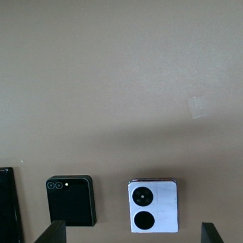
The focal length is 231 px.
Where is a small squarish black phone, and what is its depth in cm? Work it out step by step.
Location: (72, 200)
Edge pixels: (68, 175), (73, 225)
Apparent size = sqrt((73 - 68)^2 + (225 - 175)^2) = 50 px
Physical size: about 8.3 cm
Depth = focal length * physical size / apparent size = 231 * 8.3 / 50 = 38.3 cm
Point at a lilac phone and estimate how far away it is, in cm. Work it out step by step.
Location: (154, 206)
Edge pixels: (129, 206), (178, 205)
Apparent size = sqrt((178 - 129)^2 + (206 - 205)^2) = 49 px
Physical size: about 7.5 cm
Depth = focal length * physical size / apparent size = 231 * 7.5 / 49 = 35.4 cm
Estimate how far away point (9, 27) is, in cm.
33.9
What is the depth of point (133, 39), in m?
0.327
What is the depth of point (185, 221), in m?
0.368
